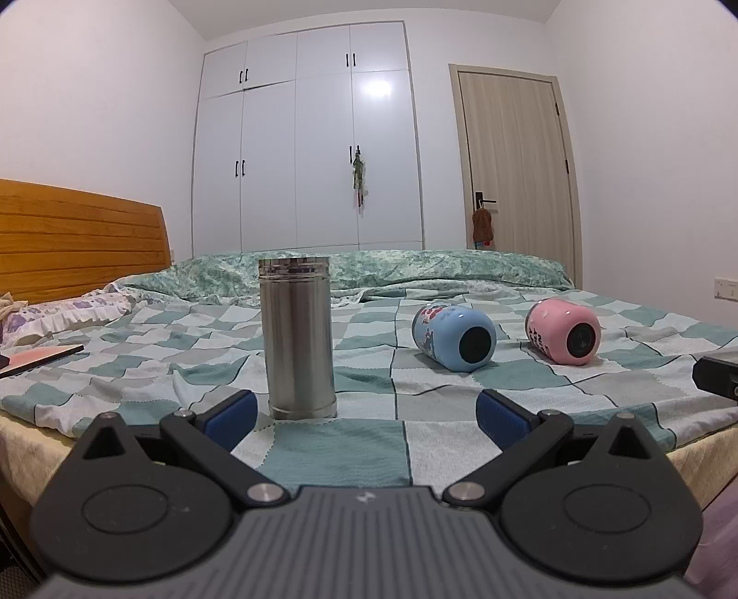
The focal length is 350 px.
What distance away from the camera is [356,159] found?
2.226 meters

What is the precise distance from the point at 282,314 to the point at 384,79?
8.295 feet

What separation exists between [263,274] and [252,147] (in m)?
2.430

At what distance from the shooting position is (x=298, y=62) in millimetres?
2149

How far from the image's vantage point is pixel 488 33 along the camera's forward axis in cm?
202.1

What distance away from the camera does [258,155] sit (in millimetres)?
2270

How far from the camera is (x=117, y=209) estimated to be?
1.459 meters

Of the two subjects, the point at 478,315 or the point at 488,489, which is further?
the point at 478,315

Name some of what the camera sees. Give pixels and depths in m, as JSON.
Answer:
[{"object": "white wardrobe", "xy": [309, 138], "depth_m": 2.233}, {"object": "wooden headboard", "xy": [78, 243], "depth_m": 1.150}, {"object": "bed", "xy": [396, 442], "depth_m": 0.232}, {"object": "rolled green quilt", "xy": [415, 271], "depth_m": 1.138}, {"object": "blue cup", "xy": [454, 338], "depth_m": 0.395}, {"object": "pink cup", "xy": [563, 332], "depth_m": 0.377}]

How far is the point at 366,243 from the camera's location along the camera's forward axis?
2312 mm

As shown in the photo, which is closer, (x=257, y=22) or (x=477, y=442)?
(x=477, y=442)

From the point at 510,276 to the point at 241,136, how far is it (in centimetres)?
220.1

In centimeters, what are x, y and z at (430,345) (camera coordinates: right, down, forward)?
(7.9, 4.7, 42.9)

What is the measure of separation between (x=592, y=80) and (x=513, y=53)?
2.419 ft

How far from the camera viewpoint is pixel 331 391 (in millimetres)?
298

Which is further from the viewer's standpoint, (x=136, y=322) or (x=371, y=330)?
(x=136, y=322)

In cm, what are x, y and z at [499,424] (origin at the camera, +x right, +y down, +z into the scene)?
(4.9, 4.4, 11.8)

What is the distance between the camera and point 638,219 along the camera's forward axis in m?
1.531
